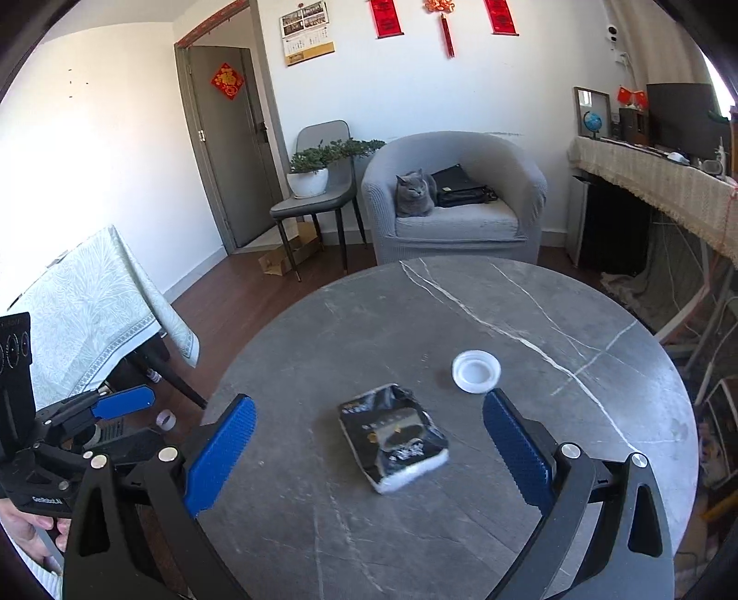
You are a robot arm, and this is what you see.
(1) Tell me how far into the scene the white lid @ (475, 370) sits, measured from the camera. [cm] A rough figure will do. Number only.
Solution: 23
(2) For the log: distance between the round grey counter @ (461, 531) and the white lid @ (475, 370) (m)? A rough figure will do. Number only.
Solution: 0.13
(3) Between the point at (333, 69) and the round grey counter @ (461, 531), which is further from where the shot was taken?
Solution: point at (333, 69)
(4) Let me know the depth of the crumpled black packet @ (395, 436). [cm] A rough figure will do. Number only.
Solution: 16
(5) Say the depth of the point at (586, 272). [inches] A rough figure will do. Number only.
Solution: 46
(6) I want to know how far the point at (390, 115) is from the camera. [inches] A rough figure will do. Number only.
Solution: 51
